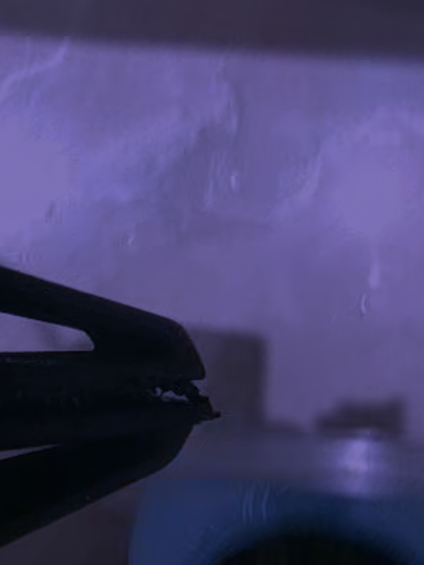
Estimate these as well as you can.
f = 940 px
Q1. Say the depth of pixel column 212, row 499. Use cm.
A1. 25.7

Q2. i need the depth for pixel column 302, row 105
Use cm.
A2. 41.8

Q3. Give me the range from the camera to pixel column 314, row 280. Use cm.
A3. 41.7

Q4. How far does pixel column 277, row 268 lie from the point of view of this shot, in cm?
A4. 41.9

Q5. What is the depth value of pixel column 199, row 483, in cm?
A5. 25.7

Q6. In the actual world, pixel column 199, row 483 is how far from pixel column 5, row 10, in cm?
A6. 26.8

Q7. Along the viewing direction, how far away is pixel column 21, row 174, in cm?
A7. 43.0

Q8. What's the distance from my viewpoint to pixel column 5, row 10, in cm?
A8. 43.2

